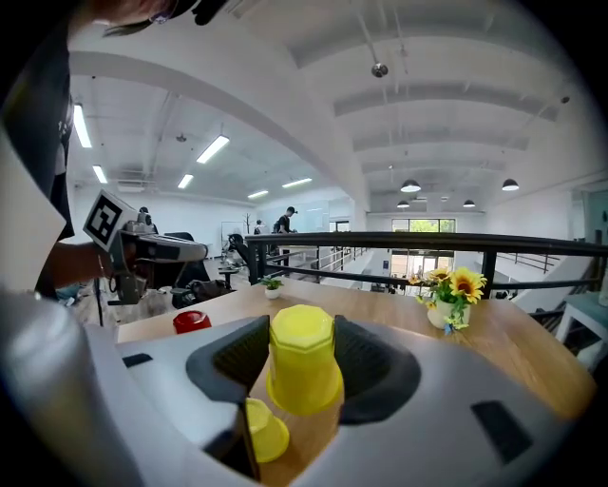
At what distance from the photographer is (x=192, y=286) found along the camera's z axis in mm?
970

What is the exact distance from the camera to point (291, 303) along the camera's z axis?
52.0 centimetres

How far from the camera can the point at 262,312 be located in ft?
1.49

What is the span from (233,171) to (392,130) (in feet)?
16.87

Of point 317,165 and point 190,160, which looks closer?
point 317,165

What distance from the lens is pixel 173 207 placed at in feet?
13.55

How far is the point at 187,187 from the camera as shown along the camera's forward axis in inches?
174.85

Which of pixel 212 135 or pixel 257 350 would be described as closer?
pixel 257 350

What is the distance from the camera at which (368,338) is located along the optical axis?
64 mm

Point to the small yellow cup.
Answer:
[266, 430]

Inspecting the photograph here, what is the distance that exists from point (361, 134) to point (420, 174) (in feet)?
9.64

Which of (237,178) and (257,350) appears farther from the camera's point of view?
(237,178)

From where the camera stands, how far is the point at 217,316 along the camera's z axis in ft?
1.36

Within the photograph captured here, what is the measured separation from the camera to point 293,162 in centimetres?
434.1

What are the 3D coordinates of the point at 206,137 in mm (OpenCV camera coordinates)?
(-2377, -2727, 2621)

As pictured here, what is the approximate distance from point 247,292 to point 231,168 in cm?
523.7

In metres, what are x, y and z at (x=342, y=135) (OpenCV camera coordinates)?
(0.961, -2.739, 2.909)

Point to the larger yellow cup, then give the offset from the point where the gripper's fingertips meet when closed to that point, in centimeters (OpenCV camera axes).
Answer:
(304, 367), offset (0.8, 3.0, -2.4)

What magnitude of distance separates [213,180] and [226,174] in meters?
0.77
